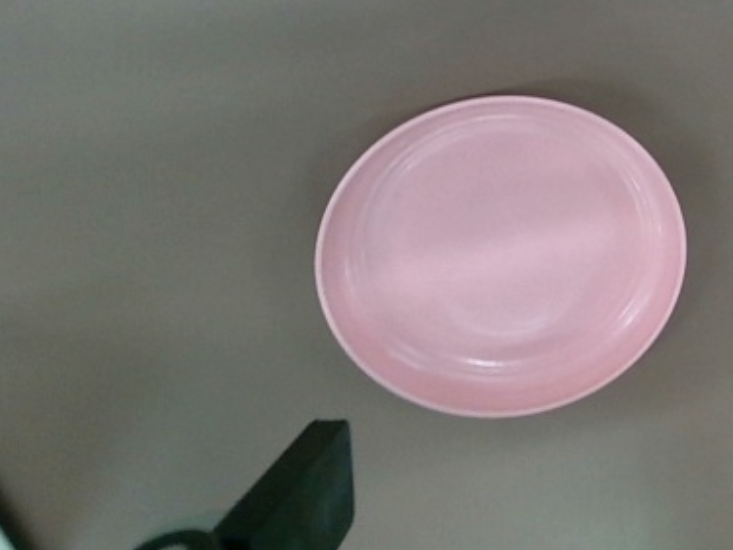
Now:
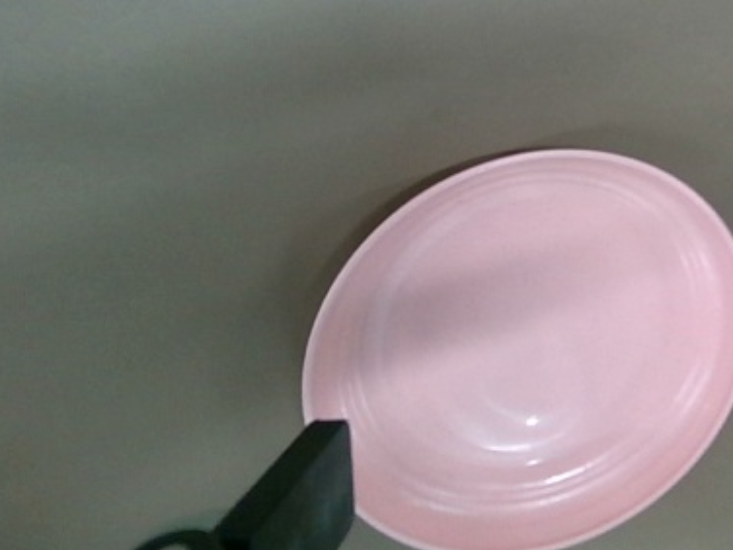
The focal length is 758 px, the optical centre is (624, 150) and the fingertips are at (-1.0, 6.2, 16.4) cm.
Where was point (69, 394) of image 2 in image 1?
[147, 250]
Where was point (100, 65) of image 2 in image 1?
[177, 9]
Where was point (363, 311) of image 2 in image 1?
[363, 212]
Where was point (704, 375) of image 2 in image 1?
[646, 297]
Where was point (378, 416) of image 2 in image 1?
[378, 292]
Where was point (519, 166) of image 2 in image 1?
[491, 107]
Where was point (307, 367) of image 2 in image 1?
[318, 252]
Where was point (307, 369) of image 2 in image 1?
[318, 254]
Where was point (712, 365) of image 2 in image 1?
[652, 290]
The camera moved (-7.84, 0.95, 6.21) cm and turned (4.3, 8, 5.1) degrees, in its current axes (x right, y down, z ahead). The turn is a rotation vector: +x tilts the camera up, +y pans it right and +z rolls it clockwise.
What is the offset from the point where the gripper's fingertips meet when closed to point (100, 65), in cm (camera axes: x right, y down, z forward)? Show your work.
Same point in image 1: (177, 9)
Lens distortion: small
Corrected for the turn = (177, 9) rotated by (-4.3, -8, -5.1) degrees = (16, 105)
Parallax in x = 16 − 100 = -84 px
Pixels from centre = 16 − 624 = -608 px
Depth = (focal length × move right − pixels from centre × move ahead) / parallax = (758 × (-7.84) − (-608) × 6.21) / (-84) = (-5942.72 − (-3775.68)) / (-84) = -2167.04 / (-84) = 25.8 cm
Right of the camera ≈ -18.1 cm
Down from the camera ≈ -2.9 cm
From the fingertips = (right, down, depth) − fingertips = (-18.1, -2.9, 25.8) − (-1.0, 6.2, 16.4) = (-17.1, -9.1, 9.4) cm
Is that point where the fingertips would close? no
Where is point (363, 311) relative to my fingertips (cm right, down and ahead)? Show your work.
Same point in image 1: (363, 212)
Lens distortion: small
Corrected for the turn = (363, 212) rotated by (-4.3, -8, -5.1) degrees = (244, 305)
Parallax in x = 244 − 363 = -119 px
Pixels from centre = 244 − 624 = -380 px
Depth = (focal length × move right − pixels from centre × move ahead) / parallax = (758 × (-7.84) − (-380) × 6.21) / (-119) = (-5942.72 − (-2359.8)) / (-119) = -3582.92 / (-119) = 30.1 cm
Right of the camera = (x − centre x) × depth / focal length = (363 − 624) × 30.1 / 758 = -10.4 cm
Down from the camera = (y − centre y) × depth / focal length = (311 − 150) × 30.1 / 758 = 6.4 cm
From the fingertips = (right, down, depth) − fingertips = (-10.4, 6.4, 30.1) − (-1.0, 6.2, 16.4) = (-9.4, 0.2, 13.7) cm
Is that point where the fingertips would close? no
